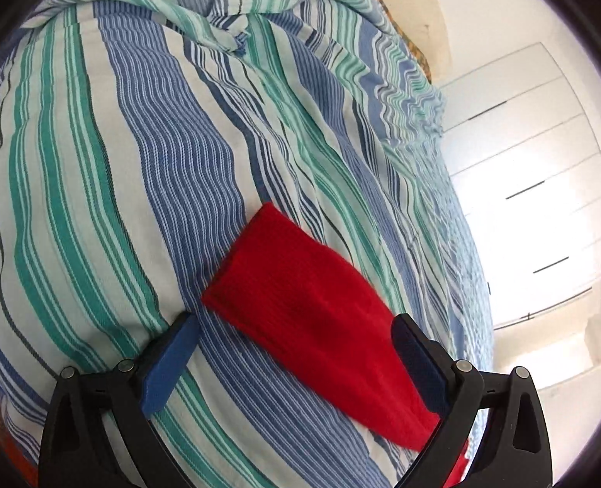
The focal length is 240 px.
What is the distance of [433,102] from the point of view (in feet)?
2.33

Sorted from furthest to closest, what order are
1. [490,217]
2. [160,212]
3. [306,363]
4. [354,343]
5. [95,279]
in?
1. [490,217]
2. [354,343]
3. [306,363]
4. [160,212]
5. [95,279]

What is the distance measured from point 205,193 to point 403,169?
31.4 cm

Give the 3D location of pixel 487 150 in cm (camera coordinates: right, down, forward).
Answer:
(170.4, -85.4, 154.1)

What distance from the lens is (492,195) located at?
1.63 m

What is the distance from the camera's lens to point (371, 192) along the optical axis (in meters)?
0.24

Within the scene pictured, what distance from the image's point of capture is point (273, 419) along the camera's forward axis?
8.7cm

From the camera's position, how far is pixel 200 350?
0.267ft

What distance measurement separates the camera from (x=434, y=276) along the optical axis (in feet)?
1.05

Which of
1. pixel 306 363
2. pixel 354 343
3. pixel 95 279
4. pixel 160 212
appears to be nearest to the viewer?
pixel 95 279

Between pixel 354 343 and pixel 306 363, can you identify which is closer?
pixel 306 363

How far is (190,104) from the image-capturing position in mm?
111

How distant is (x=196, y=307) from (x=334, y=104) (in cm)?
24.8

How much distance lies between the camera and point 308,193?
172 millimetres

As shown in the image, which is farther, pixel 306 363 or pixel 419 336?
pixel 306 363

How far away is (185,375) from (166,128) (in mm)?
114

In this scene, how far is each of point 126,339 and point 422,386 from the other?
10.8cm

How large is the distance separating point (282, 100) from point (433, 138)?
897 mm

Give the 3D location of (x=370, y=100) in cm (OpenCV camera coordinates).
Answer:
(12.0, -24.4, 33.7)

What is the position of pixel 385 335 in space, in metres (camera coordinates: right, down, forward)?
(0.063, 0.067, 0.157)

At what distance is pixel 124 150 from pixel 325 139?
0.18m

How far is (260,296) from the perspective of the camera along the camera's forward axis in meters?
0.11

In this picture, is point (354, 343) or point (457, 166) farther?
point (457, 166)
